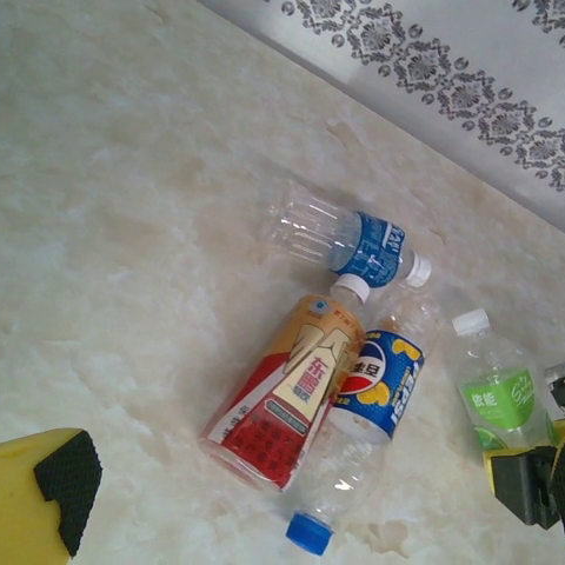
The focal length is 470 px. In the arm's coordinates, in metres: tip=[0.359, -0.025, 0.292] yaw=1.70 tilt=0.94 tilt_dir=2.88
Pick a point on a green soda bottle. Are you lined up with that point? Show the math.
Green soda bottle: pixel (496, 394)
Where the gripper would land, going straight down: (136, 466)
Offset right in the picture ≈ 0.292 m
Offset up in the picture ≈ 0.065 m
Picture right, in the arm's axes = (cos(yaw), sin(yaw)) = (cos(1.70), sin(1.70)) = (-0.129, 0.992)
Picture up, in the arm's axes = (-sin(yaw), cos(yaw)) = (-0.992, -0.129)
Move = offset right · picture right + offset up · picture up = 0.292 · (-0.129, 0.992) + 0.065 · (-0.992, -0.129) = (-0.102, 0.281) m
New position = tip + move = (0.359, -0.025) + (-0.102, 0.281) = (0.257, 0.256) m
Length of the move = √((-0.102)² + 0.281²) = 0.299 m
Lined up (within 0.02 m)? 0.299 ≥ 0.02, so no
